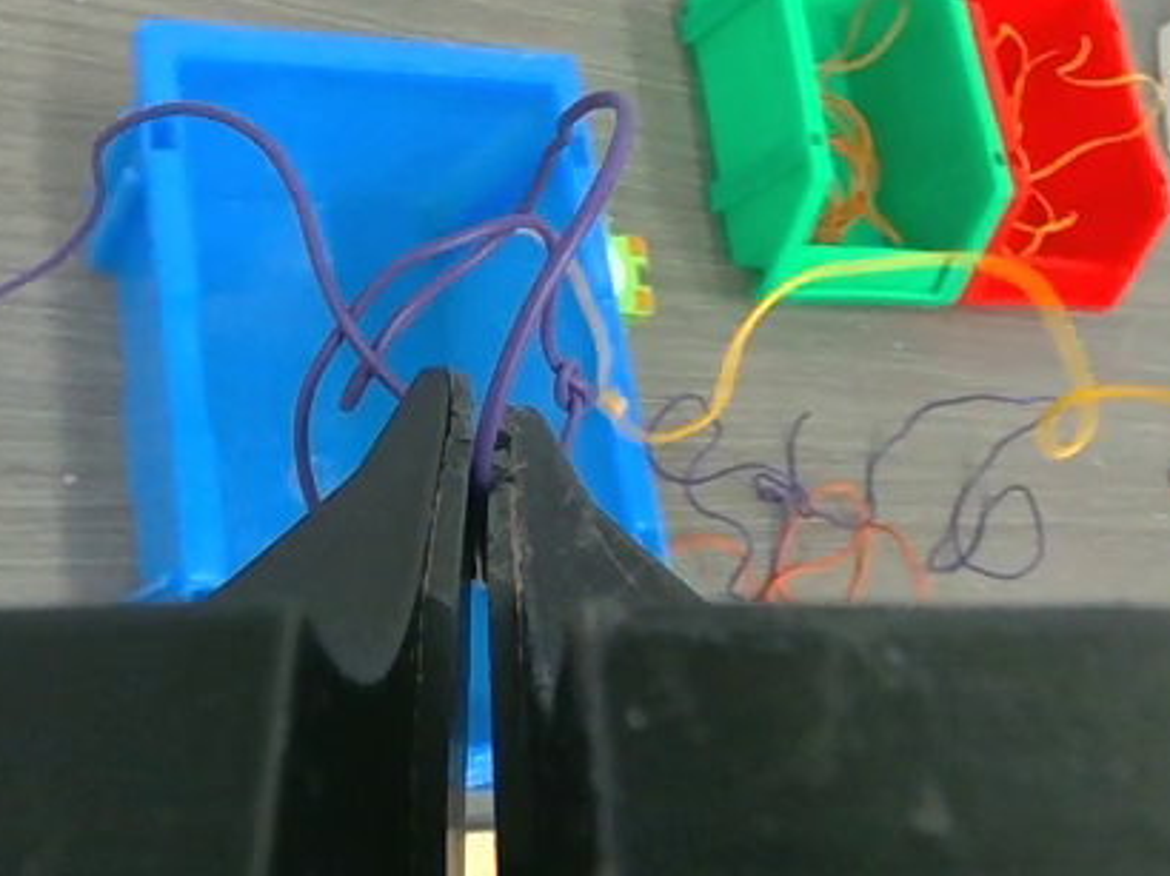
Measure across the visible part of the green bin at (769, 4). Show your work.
Physical span ≈ 13.2 cm
Opposite edges: (707, 104), (976, 54)
Span in the image = sqrt((976 - 707)^2 + (104 - 54)^2) = 274 px
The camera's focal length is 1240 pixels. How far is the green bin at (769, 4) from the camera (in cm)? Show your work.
Depth = focal length * physical span / span in the image = 1240 * 13.2 / 274 = 59.7 cm
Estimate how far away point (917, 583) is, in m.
0.57
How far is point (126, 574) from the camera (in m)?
0.42
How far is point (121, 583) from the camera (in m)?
0.42
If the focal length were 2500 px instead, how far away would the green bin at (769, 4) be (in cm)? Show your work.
Depth = focal length * physical span / span in the image = 2500 * 13.2 / 274 = 120.4 cm
